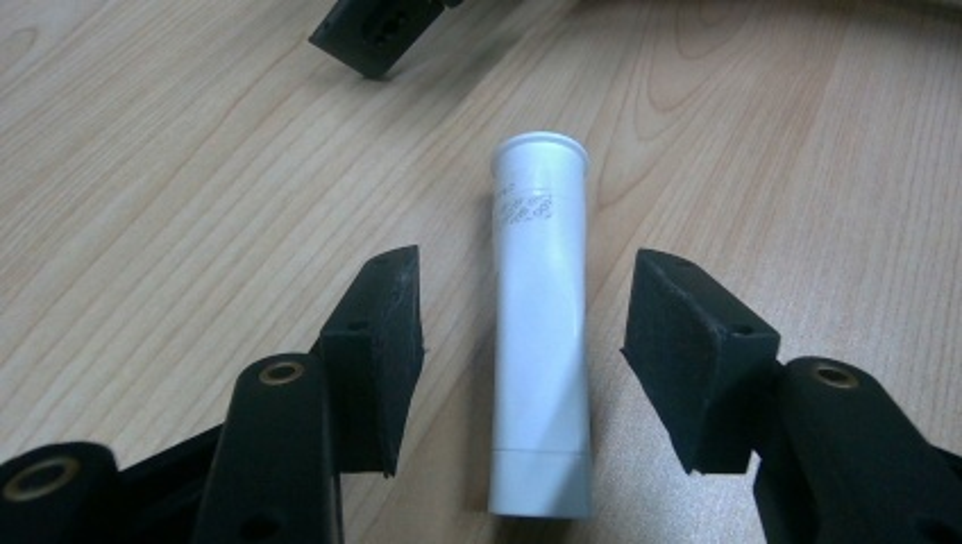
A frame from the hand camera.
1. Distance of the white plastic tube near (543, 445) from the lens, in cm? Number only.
8.5
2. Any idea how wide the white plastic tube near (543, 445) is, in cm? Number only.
1.6
